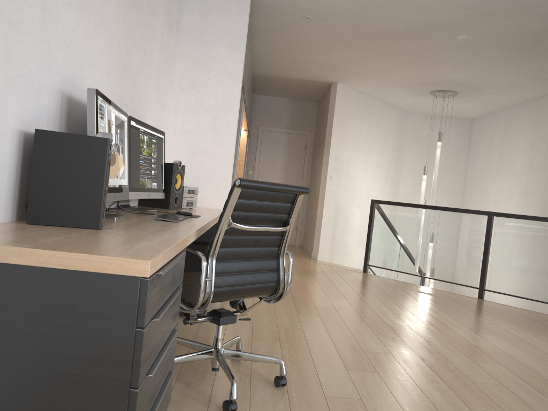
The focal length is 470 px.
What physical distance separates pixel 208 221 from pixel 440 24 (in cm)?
322

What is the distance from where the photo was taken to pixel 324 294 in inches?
186

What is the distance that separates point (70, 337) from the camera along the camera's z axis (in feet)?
3.81

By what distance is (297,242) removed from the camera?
880cm

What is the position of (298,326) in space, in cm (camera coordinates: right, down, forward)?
(18, 88, 346)

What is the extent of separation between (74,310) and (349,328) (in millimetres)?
2698

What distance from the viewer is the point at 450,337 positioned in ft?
11.8

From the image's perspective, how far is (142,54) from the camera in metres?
3.10

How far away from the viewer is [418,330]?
371 cm

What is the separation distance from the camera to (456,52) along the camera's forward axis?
523 centimetres

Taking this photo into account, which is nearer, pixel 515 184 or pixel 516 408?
pixel 516 408

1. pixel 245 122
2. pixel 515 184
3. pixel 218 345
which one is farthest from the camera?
pixel 515 184

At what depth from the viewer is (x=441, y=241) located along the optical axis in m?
5.76

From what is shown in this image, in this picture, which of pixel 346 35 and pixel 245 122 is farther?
pixel 245 122

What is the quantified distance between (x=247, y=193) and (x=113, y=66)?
3.76 ft

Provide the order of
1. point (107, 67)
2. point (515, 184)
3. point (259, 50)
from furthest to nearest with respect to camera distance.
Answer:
point (515, 184) → point (259, 50) → point (107, 67)

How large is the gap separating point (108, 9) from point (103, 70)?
1.00ft

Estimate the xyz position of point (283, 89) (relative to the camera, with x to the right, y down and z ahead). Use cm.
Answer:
(17, -196, 804)

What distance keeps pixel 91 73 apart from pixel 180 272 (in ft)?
3.77

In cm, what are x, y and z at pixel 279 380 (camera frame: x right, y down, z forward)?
(2, 85, 231)

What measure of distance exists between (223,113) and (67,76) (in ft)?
7.28

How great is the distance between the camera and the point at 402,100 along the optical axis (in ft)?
25.8

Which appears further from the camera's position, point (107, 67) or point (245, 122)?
point (245, 122)
